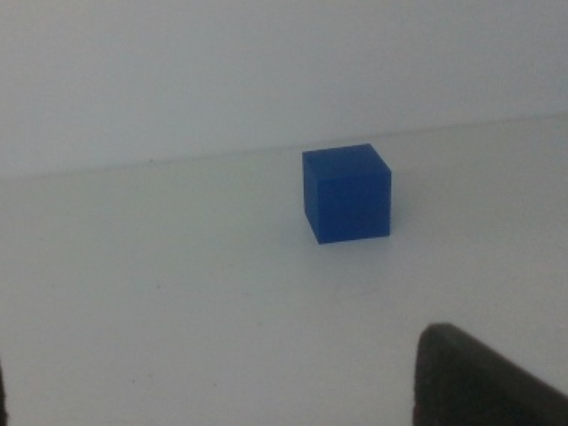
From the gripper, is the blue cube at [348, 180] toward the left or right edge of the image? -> Right
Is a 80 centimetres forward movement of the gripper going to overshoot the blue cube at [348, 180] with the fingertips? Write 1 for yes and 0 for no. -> 1
